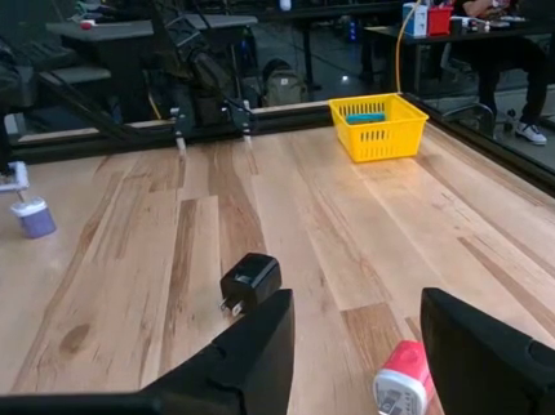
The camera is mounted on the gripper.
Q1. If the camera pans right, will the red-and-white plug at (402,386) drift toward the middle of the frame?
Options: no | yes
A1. yes

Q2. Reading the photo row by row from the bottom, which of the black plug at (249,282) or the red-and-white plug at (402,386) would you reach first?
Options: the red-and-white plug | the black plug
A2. the red-and-white plug

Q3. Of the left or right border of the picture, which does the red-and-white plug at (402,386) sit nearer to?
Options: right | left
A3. right

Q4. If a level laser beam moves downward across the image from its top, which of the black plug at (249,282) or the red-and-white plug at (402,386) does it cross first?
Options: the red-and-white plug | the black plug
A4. the black plug

